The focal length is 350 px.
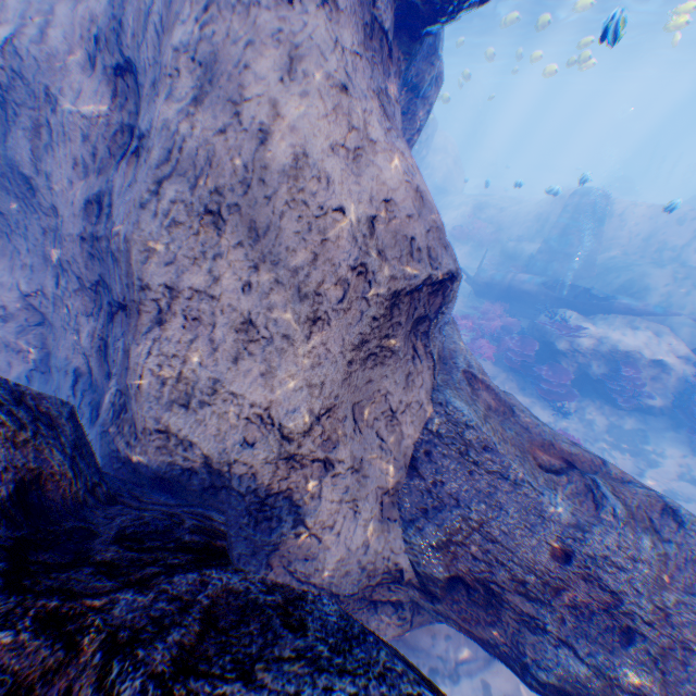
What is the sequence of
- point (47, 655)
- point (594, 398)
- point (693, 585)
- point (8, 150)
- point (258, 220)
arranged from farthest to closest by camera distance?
1. point (594, 398)
2. point (8, 150)
3. point (693, 585)
4. point (258, 220)
5. point (47, 655)

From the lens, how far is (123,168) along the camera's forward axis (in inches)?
166

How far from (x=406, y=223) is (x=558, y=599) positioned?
4335 millimetres

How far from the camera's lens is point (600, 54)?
36125 millimetres

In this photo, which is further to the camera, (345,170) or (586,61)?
(586,61)

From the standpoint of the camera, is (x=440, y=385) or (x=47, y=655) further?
(x=440, y=385)

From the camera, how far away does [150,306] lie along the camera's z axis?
3459mm

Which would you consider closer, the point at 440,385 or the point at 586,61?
the point at 440,385

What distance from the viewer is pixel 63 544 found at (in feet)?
6.19

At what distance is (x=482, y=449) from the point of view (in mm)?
4145

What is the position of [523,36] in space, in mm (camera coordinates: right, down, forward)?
(14533, -25782, 28797)

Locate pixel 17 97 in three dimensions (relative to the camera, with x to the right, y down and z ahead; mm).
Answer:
(-4509, -3424, 4754)

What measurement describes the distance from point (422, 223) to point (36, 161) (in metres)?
5.48

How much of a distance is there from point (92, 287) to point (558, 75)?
6962cm

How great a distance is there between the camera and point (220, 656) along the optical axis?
1.27m

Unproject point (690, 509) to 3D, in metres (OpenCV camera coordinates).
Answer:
(8.78, 4.15, 8.94)

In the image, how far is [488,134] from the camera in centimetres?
5075

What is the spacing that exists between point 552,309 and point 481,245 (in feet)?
27.5

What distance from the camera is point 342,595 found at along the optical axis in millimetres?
4062

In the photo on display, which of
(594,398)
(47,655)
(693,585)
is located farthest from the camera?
(594,398)

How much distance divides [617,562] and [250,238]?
502 cm

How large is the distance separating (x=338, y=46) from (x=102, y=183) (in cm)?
336

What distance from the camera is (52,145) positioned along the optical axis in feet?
15.7
